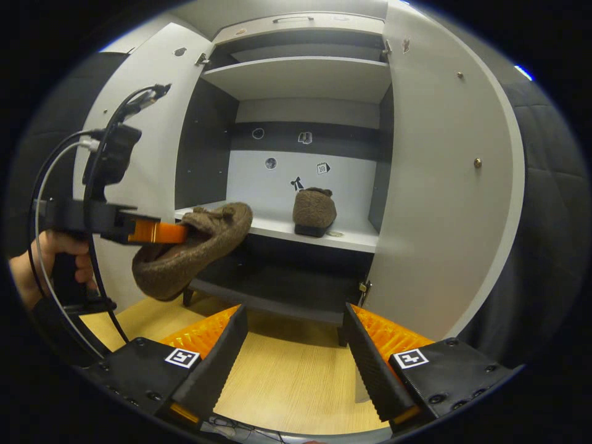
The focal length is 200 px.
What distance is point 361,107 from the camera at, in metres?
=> 0.516 metres
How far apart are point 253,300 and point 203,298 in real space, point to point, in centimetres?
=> 24.1 centimetres
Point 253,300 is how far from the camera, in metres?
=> 0.401 metres
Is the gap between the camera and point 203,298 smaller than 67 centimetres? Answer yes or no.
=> yes
